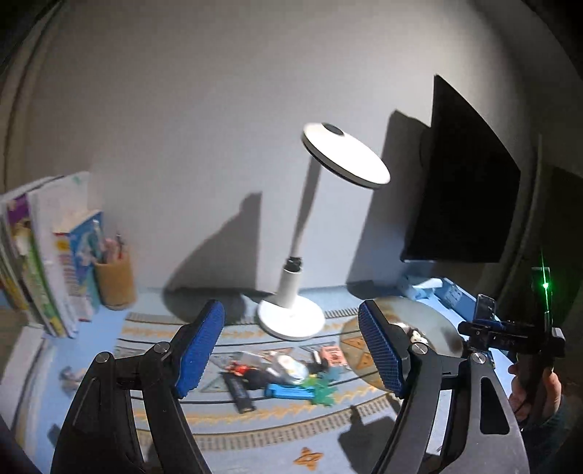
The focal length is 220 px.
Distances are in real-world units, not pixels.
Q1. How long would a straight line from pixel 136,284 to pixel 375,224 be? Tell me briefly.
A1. Around 26.3 inches.

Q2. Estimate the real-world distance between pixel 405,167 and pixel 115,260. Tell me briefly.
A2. Around 30.5 inches, point to point.

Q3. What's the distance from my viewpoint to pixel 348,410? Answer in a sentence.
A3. It's roughly 11.6 inches from the lens.

